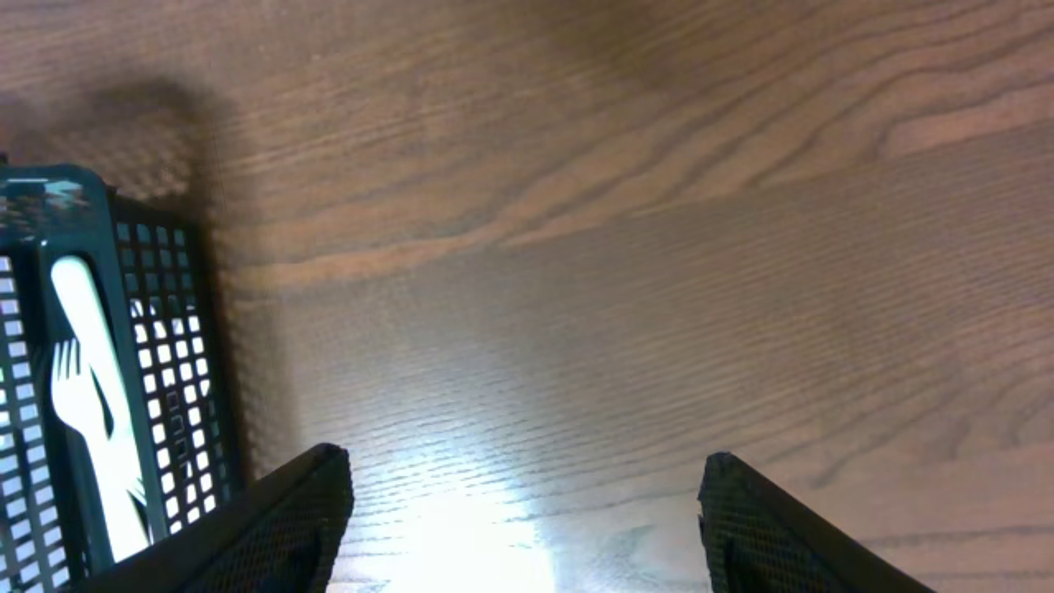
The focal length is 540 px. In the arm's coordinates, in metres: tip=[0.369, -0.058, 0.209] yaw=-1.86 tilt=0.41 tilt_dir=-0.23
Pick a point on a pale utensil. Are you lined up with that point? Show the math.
Pale utensil: pixel (74, 397)
Where the gripper would land: (534, 347)
Offset right in the picture ≈ -0.272 m
Offset up in the picture ≈ -0.031 m
Picture right, in the arm's axes = (cos(yaw), sin(yaw)) = (cos(-1.86), sin(-1.86)) = (-0.285, -0.958)
Picture up, in the arm's axes = (-sin(yaw), cos(yaw)) = (0.958, -0.285)
Move = offset right × picture right + offset up × picture up = -0.272 × (-0.285, -0.958) + (-0.031) × (0.958, -0.285) = (0.048, 0.269) m
Goal = tip + move = (0.369, -0.058) + (0.048, 0.269) = (0.417, 0.211) m
Distance to move = √(0.048² + 0.269²) = 0.273 m
Lined up (within 0.02 m)? 0.273 ≥ 0.02, so no
